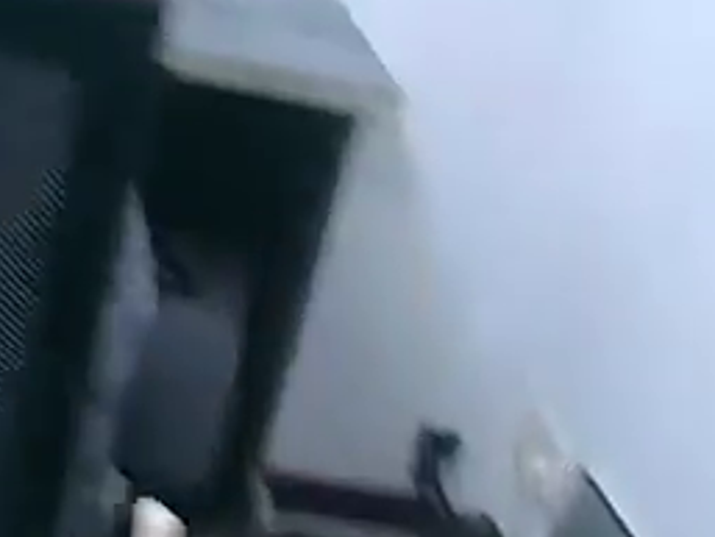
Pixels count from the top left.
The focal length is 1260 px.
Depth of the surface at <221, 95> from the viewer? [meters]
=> 1.449m.
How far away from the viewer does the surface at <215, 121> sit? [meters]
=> 1.461m.
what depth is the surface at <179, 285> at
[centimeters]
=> 153.7cm.
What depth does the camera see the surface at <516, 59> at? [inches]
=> 58.4in.
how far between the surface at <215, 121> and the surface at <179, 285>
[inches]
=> 8.3in.
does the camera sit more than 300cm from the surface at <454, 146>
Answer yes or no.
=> No.
